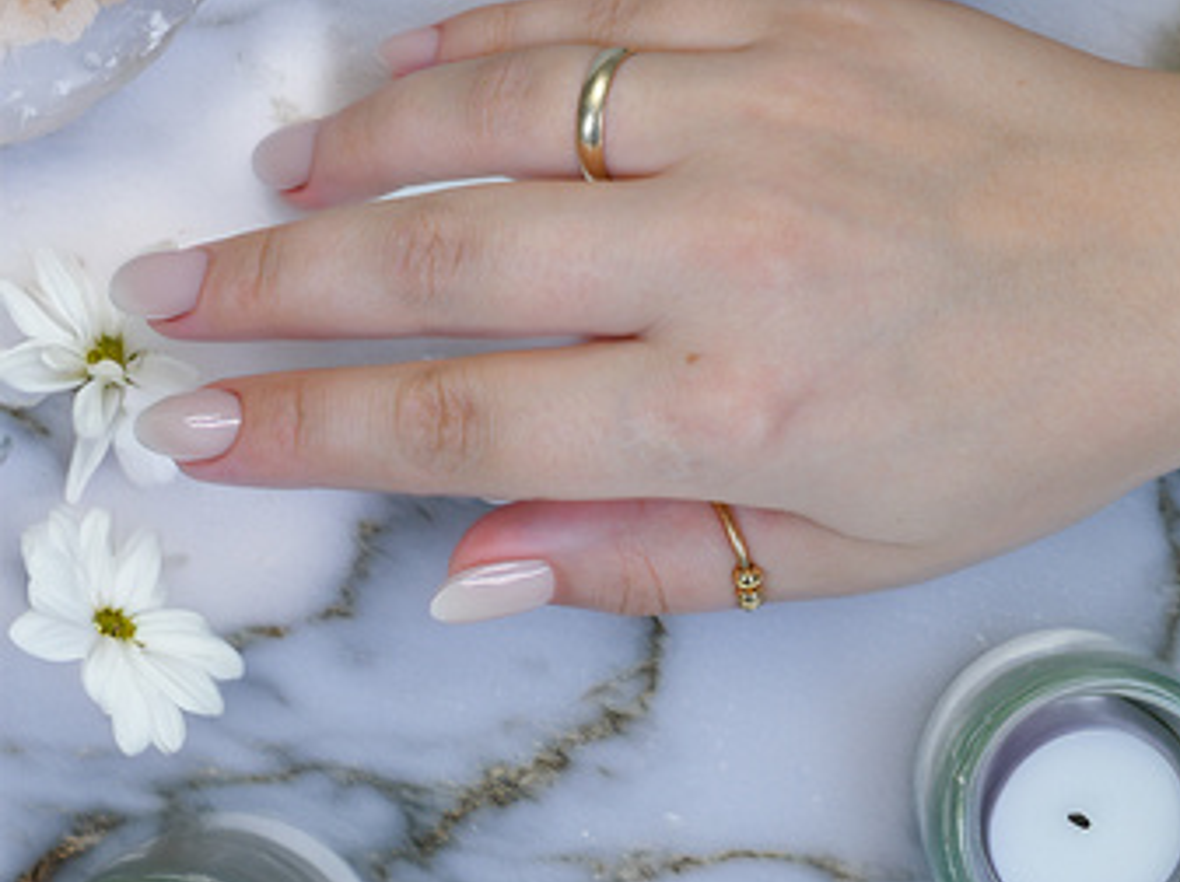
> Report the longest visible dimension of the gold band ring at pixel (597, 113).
2 centimeters
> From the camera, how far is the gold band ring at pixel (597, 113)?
45 centimeters
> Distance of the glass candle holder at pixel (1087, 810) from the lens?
47 centimeters
